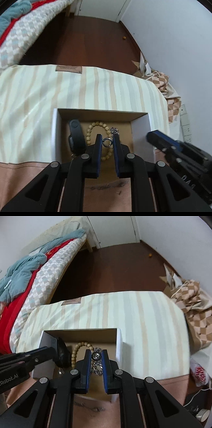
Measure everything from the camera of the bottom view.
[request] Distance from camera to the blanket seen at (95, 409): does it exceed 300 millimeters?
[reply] No
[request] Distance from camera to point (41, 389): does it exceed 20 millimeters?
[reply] Yes
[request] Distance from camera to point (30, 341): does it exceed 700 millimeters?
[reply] No
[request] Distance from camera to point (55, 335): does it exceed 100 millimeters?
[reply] Yes
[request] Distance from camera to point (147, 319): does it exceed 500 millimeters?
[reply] No
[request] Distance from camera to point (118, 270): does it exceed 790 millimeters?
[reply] Yes
